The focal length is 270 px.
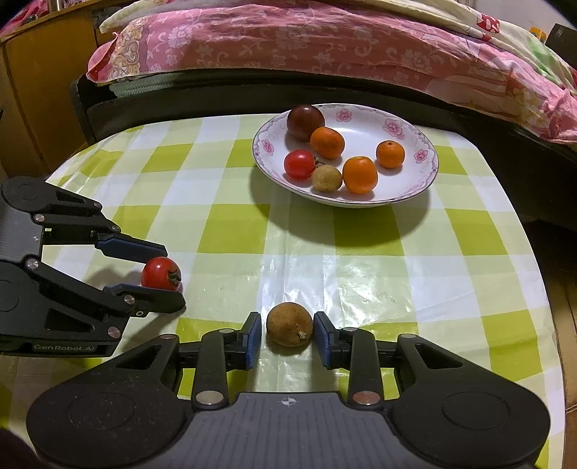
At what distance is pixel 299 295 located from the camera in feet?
0.612

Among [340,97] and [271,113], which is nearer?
[340,97]

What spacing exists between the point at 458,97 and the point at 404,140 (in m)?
0.135

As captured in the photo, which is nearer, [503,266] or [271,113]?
[503,266]

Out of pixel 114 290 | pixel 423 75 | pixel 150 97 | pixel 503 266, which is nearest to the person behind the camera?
pixel 114 290

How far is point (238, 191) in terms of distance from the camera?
0.254 metres

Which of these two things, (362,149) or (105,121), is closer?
(362,149)

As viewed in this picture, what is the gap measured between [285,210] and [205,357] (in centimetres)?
17.7

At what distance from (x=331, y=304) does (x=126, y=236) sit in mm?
155

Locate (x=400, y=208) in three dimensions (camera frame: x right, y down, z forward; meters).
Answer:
(0.102, -0.043, 0.232)

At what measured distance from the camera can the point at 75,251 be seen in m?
0.212

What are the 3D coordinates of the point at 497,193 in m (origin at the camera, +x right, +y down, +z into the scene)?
(0.240, -0.071, 0.236)

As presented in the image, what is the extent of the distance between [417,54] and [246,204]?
0.296 meters

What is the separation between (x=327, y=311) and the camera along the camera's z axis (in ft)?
0.585

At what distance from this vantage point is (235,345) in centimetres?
9.9

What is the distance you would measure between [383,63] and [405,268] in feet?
0.891

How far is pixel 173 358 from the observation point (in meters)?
0.076

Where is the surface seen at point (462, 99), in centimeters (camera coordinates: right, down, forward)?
(24.1, -21.6, 26.9)

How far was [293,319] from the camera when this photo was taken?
0.455 ft

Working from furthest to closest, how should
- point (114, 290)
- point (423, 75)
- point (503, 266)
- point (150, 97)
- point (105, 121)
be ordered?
point (105, 121) > point (150, 97) > point (423, 75) > point (503, 266) > point (114, 290)

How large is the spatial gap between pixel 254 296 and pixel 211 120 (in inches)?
10.94

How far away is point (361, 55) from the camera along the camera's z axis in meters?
0.267

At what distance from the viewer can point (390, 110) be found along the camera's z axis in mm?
308
